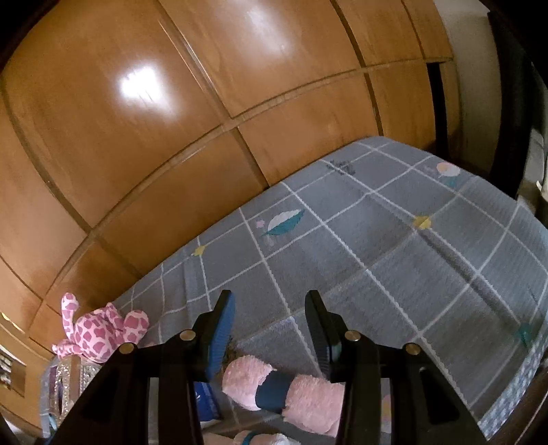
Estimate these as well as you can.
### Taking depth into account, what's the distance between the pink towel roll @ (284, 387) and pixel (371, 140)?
Looks like 504 millimetres.

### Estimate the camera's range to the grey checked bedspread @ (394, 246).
Close to 231 millimetres.

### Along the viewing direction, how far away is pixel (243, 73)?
Around 313 millimetres.

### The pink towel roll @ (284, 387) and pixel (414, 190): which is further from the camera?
Looks like pixel (414, 190).

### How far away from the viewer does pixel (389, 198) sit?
It's 284 millimetres away.

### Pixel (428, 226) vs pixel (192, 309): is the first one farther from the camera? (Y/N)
N

